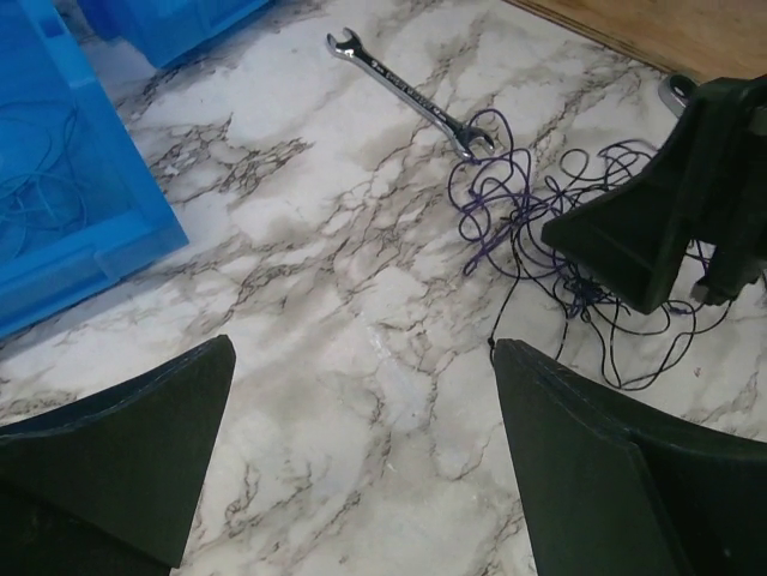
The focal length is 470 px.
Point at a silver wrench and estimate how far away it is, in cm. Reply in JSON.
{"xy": [461, 135], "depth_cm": 33.7}
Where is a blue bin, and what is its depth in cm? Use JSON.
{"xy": [100, 243], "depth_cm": 21.7}
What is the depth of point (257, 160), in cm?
30.7
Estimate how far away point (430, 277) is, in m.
0.30
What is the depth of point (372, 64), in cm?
34.5
